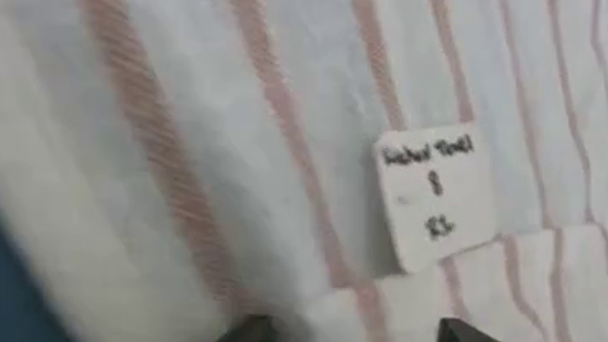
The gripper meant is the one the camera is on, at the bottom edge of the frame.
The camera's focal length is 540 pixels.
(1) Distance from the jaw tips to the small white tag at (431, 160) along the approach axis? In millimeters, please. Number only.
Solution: 47
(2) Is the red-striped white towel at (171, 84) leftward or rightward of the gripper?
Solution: left
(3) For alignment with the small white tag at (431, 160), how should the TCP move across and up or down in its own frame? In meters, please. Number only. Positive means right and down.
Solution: (0.02, -0.03)
